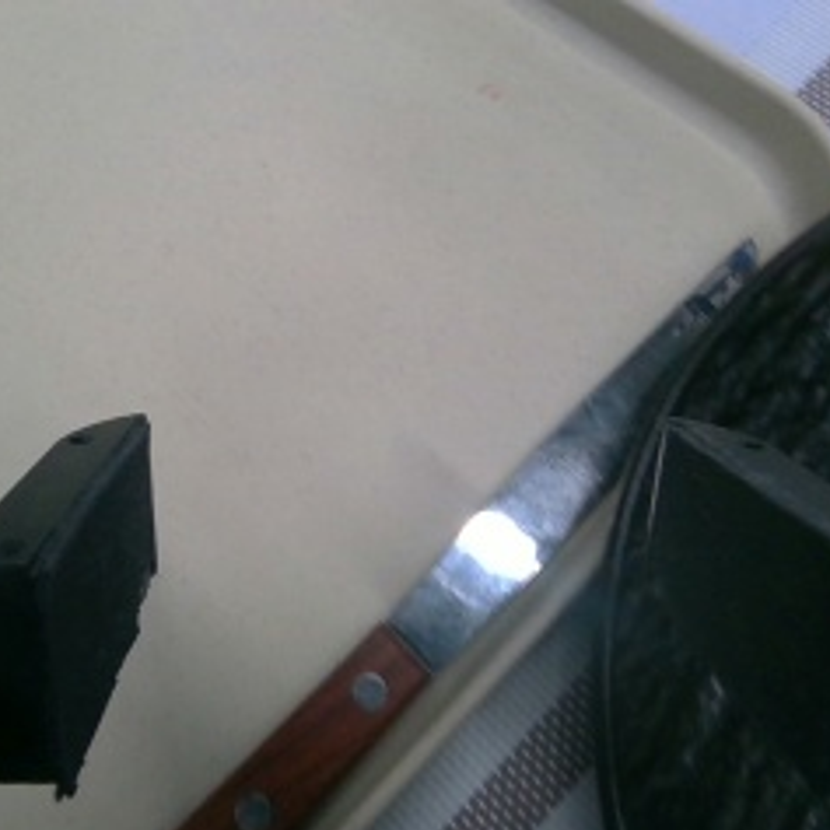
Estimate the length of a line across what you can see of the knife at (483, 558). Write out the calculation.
Physical span ~ 1.4 cm
Opposite edges: (458, 534), (517, 589)
Span in pixels = sqrt((517 - 458)**2 + (589 - 534)**2) = 81 px
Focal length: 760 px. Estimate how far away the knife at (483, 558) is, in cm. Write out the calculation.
Distance = focal length * physical span / span in pixels = 760 * 1.4 / 81 = 13.1 cm
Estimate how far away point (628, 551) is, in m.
0.121
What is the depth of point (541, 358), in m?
0.154
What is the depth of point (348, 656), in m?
0.131
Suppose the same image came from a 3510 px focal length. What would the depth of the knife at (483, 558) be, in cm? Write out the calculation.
Distance = focal length * physical span / span in pixels = 3510 * 1.4 / 81 = 60.7 cm
